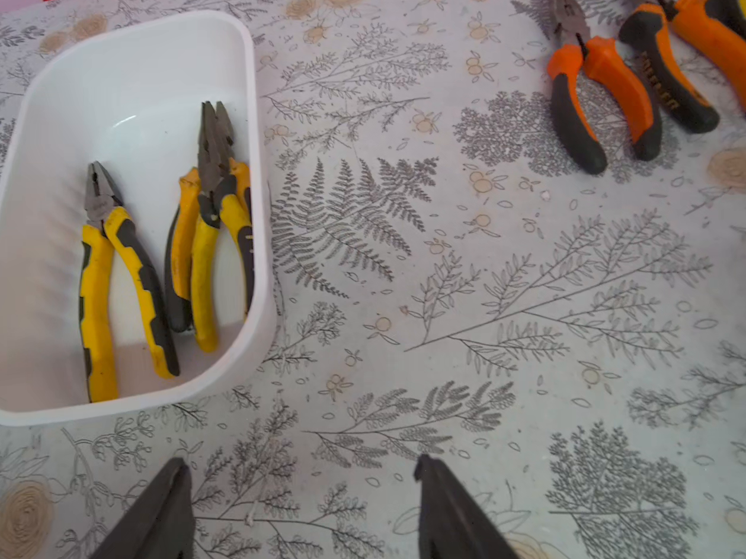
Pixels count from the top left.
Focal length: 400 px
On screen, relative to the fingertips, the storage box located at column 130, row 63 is higher.
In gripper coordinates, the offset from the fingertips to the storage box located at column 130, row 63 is 13.6 cm left, 6.9 cm up and 25.6 cm forward.
